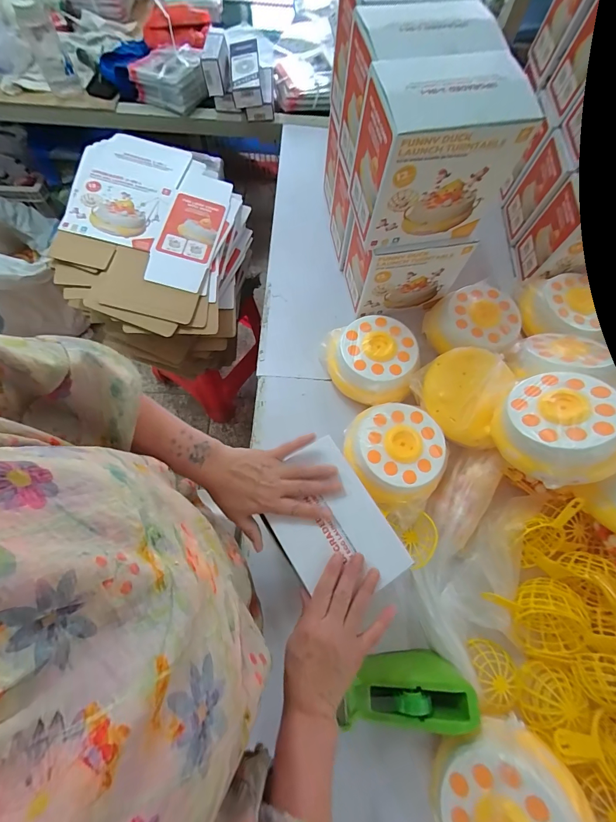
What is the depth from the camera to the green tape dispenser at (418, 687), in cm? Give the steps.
Edge pixels: (338, 709), (481, 719)
Actual size parallel to the image plane ~ 21.0 cm
Apparent size = sqrt((481 - 338)**2 + (719 - 709)**2) = 143 px
Focal length ~ 350 px
Distance from the camera = focal length * actual size / apparent size = 350 * 21.0 / 143 = 51.4 cm
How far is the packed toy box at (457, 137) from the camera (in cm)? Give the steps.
Edge pixels: (446, 55), (446, 236)
Actual size parallel to the image plane ~ 26.9 cm
Apparent size = 236 - 55 = 181 px
Distance from the camera = focal length * actual size / apparent size = 350 * 26.9 / 181 = 52.0 cm
